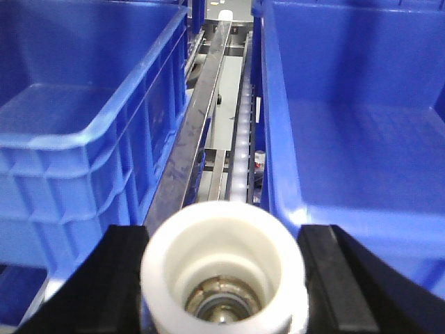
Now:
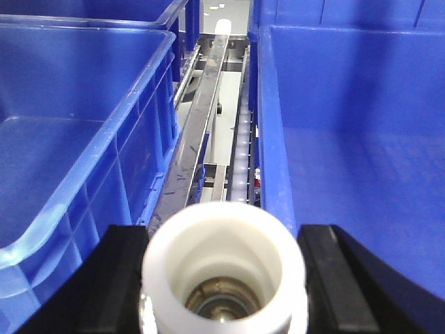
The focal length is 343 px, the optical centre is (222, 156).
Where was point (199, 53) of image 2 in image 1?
[203, 38]
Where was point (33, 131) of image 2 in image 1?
[55, 95]
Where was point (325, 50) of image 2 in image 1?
[321, 25]
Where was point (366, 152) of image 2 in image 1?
[356, 118]
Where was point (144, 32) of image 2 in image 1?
[159, 5]
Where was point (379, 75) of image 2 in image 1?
[368, 49]
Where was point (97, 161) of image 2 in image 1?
[133, 90]
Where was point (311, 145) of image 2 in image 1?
[307, 112]
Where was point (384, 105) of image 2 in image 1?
[372, 77]
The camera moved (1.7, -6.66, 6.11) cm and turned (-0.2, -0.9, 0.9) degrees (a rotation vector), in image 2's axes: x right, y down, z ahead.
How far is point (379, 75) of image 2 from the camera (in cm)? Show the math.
In image 1: (368, 49)
Lens distortion: small
Without the rotation = (368, 49) rotated by (0.2, 0.9, -0.9) degrees = (373, 45)
Parallax in y = 45 - 75 = -30 px
Pixels from centre = 45 - 156 = -111 px
Depth = (focal length * move down - pixels from centre * move ahead) / parallax = (343 * (-6.66) - (-111) * 6.11) / (-30) = (-2284.38 - (-678.21)) / (-30) = -1606.17 / (-30) = 53.5 cm
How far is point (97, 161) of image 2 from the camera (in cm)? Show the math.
In image 1: (133, 90)
Lens distortion: small
Without the rotation = (133, 90) rotated by (0.2, 0.9, -0.9) degrees = (138, 90)
Parallax in y = 90 - 161 = -71 px
Pixels from centre = 90 - 156 = -66 px
Depth = (focal length * move down - pixels from centre * move ahead) / parallax = (343 * (-6.66) - (-66) * 6.11) / (-71) = (-2284.38 - (-403.26)) / (-71) = -1881.12 / (-71) = 26.5 cm
